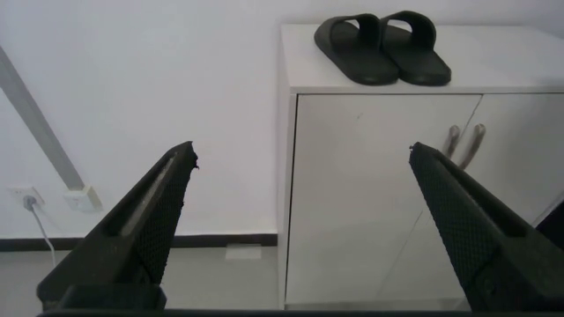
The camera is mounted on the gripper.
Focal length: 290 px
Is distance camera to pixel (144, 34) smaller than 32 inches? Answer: yes
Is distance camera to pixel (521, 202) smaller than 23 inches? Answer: yes
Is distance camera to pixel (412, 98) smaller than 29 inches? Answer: yes
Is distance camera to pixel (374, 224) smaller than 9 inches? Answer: no
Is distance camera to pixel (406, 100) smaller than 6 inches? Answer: no
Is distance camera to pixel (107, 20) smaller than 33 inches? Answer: yes
